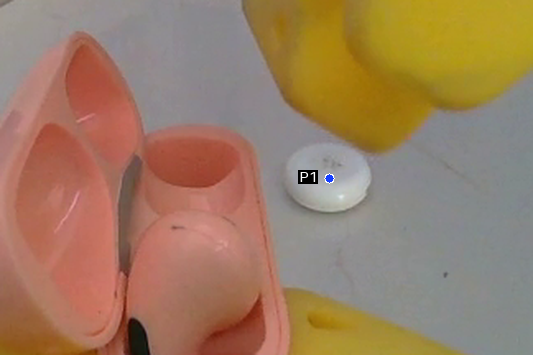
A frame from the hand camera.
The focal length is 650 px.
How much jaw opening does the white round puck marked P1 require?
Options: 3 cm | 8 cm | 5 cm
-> 5 cm
